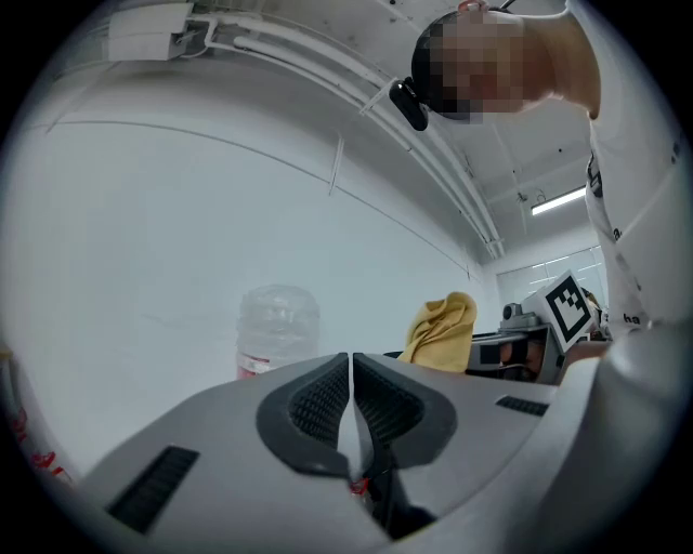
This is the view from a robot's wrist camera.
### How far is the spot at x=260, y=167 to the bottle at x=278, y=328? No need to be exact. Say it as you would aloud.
thirty-three inches

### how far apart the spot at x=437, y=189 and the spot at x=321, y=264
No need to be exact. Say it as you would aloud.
ninety-five inches

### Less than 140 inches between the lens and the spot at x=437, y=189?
yes

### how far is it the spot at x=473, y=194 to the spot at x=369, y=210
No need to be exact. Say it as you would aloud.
fifty-five inches

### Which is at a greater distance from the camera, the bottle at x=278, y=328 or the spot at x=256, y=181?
the spot at x=256, y=181

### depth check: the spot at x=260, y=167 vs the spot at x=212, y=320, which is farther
the spot at x=260, y=167

